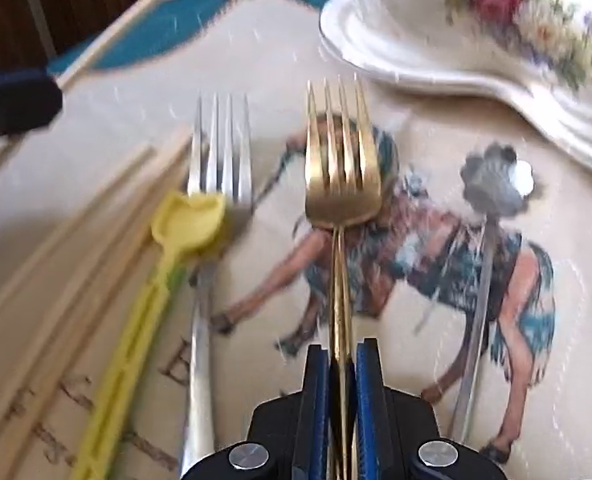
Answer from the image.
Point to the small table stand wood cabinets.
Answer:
no small table stand wood cabinets in this image
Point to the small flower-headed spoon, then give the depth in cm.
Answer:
column 492, row 190, 17.0 centimeters
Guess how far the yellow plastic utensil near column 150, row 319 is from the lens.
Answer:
around 14.1 centimeters
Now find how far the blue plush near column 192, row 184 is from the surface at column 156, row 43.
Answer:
not in frame
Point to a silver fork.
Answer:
column 214, row 182
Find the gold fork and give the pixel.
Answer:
column 341, row 174
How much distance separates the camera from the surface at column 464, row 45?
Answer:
around 17.1 centimeters
